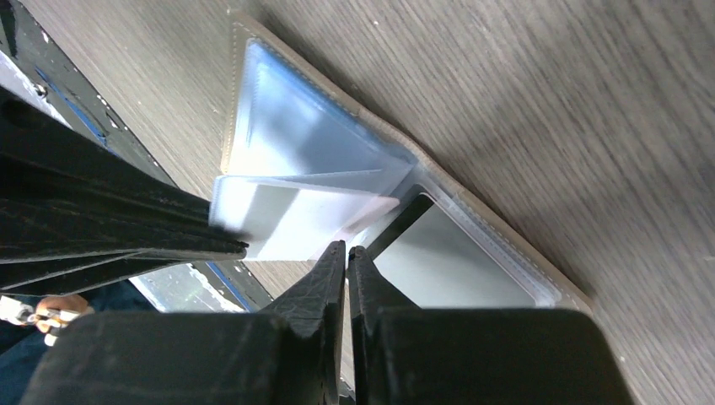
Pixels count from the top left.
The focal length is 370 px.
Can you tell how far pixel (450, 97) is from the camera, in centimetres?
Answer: 10.7 centimetres
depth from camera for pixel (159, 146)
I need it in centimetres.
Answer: 25.7 centimetres
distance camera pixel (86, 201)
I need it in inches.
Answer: 4.4 inches
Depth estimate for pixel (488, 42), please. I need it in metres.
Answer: 0.092 metres
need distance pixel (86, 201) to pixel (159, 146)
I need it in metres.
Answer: 0.161 metres
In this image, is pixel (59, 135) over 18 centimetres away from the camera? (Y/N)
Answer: N
